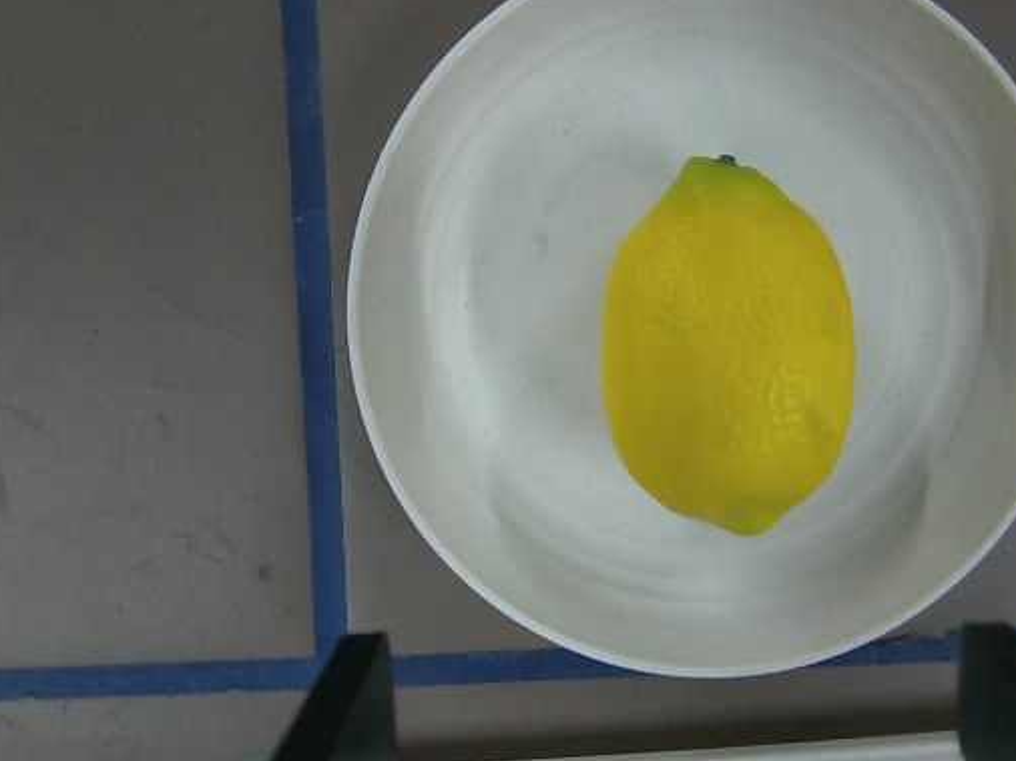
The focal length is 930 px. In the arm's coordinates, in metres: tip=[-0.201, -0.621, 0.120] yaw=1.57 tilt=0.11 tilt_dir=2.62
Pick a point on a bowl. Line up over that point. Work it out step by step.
Bowl: at (778, 53)
Spot straight below the gripper: (621, 507)
Offset right in the image ≈ 0.045 m
Offset up in the image ≈ 0.128 m
Image right, in the arm's axes = (cos(yaw), sin(yaw)) = (cos(1.57), sin(1.57)) = (0.001, 1.000)
Image up, in the arm's axes = (-sin(yaw), cos(yaw)) = (-1.000, 0.001)
Move = offset right * image right + offset up * image up = 0.045 * (0.001, 1.000) + 0.128 * (-1.000, 0.001) = (-0.128, 0.045) m
New position = tip + move = (-0.201, -0.621) + (-0.128, 0.045) = (-0.329, -0.576) m
Distance to move = sqrt((-0.128)^2 + 0.045^2) = 0.136 m
Lined up already (within 0.02 m)? 0.136 >= 0.02, so no
